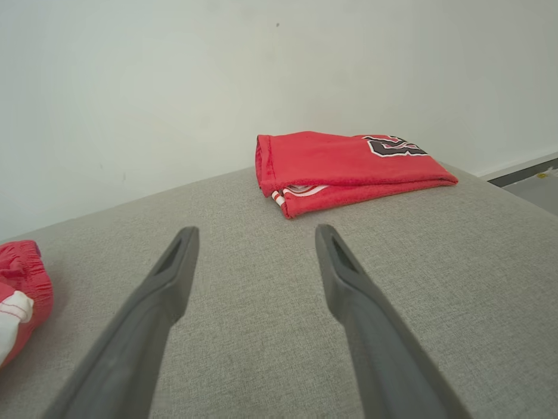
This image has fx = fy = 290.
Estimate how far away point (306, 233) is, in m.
0.290
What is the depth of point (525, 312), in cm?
19.0
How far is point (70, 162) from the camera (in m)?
0.580
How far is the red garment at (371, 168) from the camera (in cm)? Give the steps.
Actual size ≈ 21.6 cm
Edges: (256, 178), (438, 163)
Size in the image = √((438 - 256)² + (178 - 163)²) = 183 px
Depth = focal length × actual size / size in the image = 290 × 21.6 / 183 = 34.2 cm
